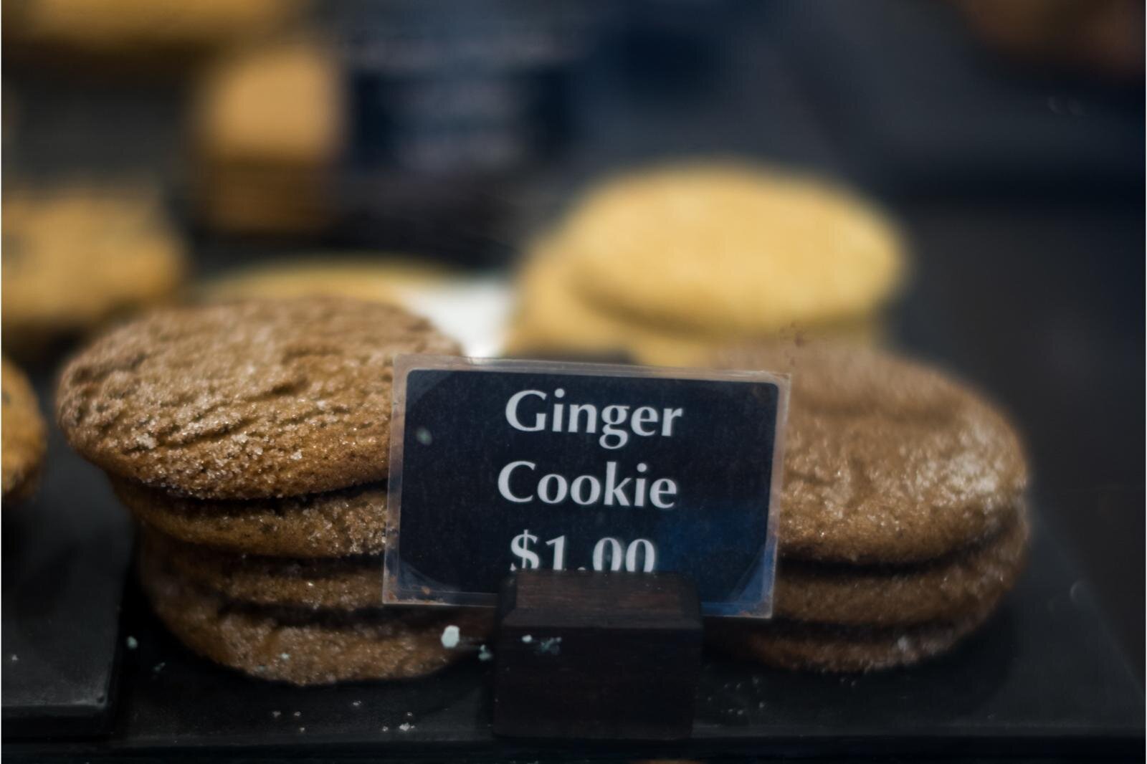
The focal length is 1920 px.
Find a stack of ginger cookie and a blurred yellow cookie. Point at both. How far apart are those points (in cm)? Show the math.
Stack of ginger cookie: pixel (261, 479), depth ≈ 36.3 cm
Blurred yellow cookie: pixel (728, 250), depth ≈ 55.9 cm
Offset in the image plane ≈ 11.9 cm
Depth offset = 55.9 - 36.3 = 19.6 cm
Total distance = √(offset in the image plane² + depth offset²) = √(11.9² + 19.6²) = 22.9 cm
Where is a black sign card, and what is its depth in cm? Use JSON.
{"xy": [583, 476], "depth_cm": 36.8}
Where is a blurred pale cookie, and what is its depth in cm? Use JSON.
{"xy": [615, 330], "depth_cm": 55.1}
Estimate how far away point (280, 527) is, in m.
0.368
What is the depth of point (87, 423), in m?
0.375
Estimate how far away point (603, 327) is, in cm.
55.4
